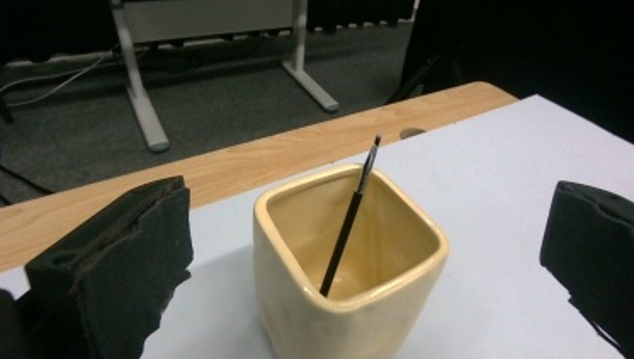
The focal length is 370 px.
1. Hey, which is nearer the camera, the thin black brush at pixel (350, 215) or the surface at (29, 114)?
the thin black brush at pixel (350, 215)
2. Need depth of the surface at (556, 63) from the camera. Roughly is fine.
about 40 inches
3. Say the depth of the surface at (364, 325). Roughly is fine.
about 7 inches
4. Say which is nearer to the lens: the surface at (109, 177) or the surface at (541, 312).
the surface at (541, 312)
5. Could you estimate how far the cup at pixel (350, 271) is from the camera? Roughly is fine.
about 11 inches
6. Give an estimate of the distance between the surface at (29, 114) and the thin black brush at pixel (350, 215). Roughly is fine.
about 68 inches
7. Would you say the surface at (45, 38) sits under 200 inches away from the camera?
yes
8. Please compute the straight-line distance between the cup at pixel (350, 271) and the surface at (45, 38). Roughly is fine.
about 82 inches
